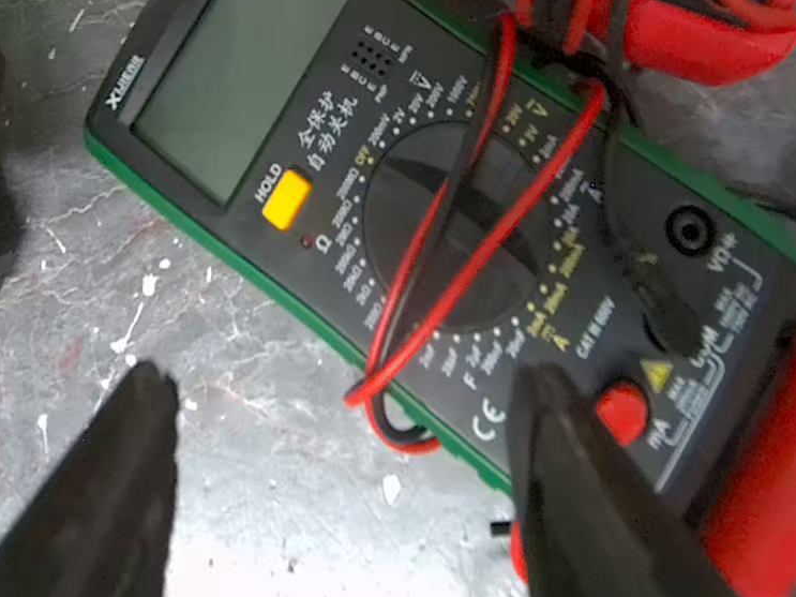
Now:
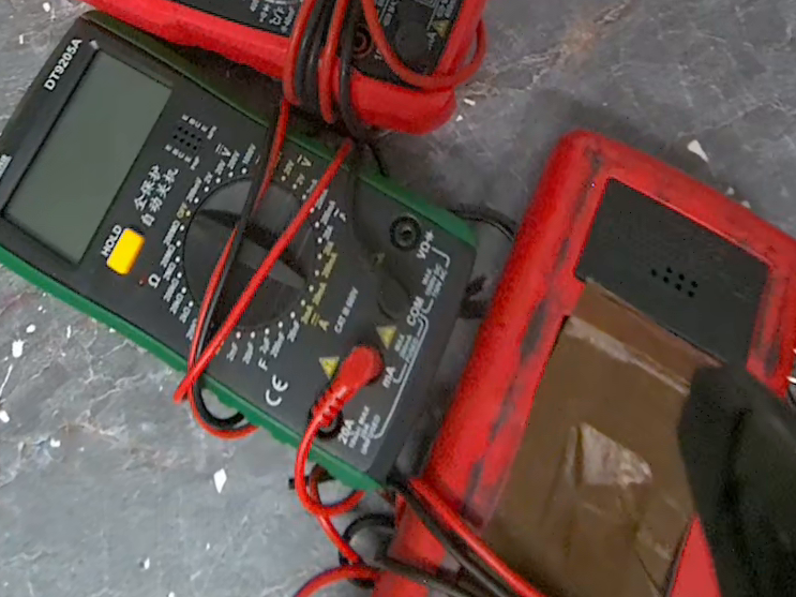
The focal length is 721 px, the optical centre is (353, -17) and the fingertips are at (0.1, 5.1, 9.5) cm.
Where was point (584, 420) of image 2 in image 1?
out of view
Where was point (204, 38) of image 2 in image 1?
out of view
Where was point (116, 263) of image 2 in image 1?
[273, 213]
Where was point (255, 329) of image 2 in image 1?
[460, 332]
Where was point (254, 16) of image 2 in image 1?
out of view
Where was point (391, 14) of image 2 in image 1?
out of view
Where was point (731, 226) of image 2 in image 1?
out of view
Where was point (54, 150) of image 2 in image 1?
[196, 55]
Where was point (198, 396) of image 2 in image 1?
[378, 401]
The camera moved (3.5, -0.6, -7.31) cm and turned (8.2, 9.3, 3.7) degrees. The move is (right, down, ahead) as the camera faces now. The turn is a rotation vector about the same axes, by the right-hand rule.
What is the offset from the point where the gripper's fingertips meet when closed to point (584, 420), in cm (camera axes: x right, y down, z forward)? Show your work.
In image 1: out of view, so can't triangulate
Depth ≈ 21.2 cm
Right of the camera ≈ 6.8 cm
Down from the camera ≈ 12.0 cm
Offset = (right, down, depth) - fingertips = (6.8, 12.0, 21.2) - (0.1, 5.1, 9.5) = (6.7, 6.9, 11.7) cm
Is that point where the fingertips would close? no
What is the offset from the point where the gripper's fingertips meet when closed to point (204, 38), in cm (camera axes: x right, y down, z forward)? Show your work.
In image 1: out of view, so can't triangulate
Depth ≈ 25.0 cm
Right of the camera = (x - centre x) × depth / focal length = (204 - 353) × 25.0 / 721 = -5.2 cm
Down from the camera = (y - centre y) × depth / focal length = (38 - (-17)) × 25.0 / 721 = 1.9 cm
Offset = (right, down, depth) - fingertips = (-5.2, 1.9, 25.0) - (0.1, 5.1, 9.5) = (-5.3, -3.2, 15.5) cm
Is that point where the fingertips would close? no
